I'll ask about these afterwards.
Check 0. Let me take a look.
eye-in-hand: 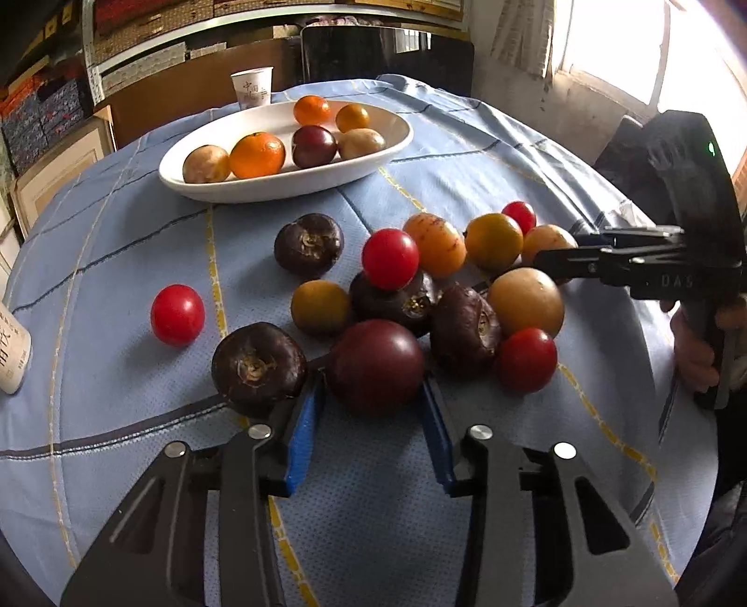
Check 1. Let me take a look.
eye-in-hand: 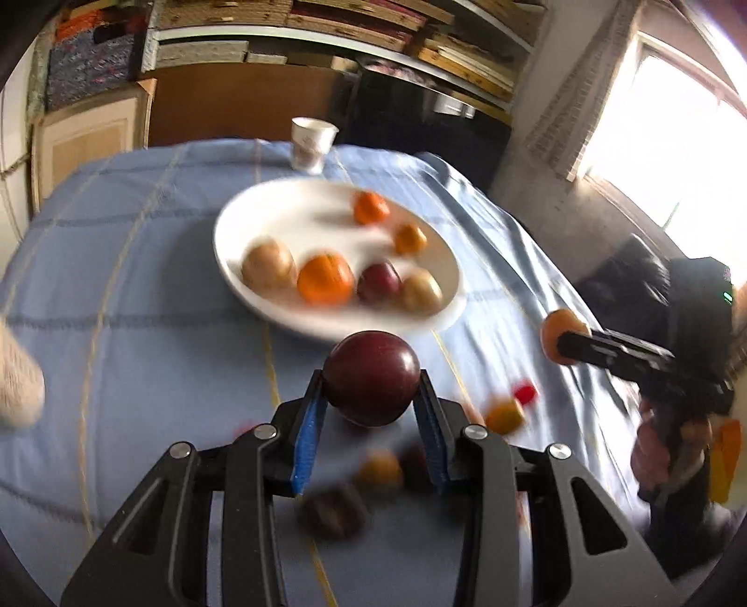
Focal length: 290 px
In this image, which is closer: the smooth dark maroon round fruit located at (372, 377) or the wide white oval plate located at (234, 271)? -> The smooth dark maroon round fruit
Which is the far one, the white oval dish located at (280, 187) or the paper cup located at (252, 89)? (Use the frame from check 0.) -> The paper cup
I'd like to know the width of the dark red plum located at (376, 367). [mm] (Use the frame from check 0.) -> 36 millimeters
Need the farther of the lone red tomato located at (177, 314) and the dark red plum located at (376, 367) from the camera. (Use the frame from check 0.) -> The lone red tomato
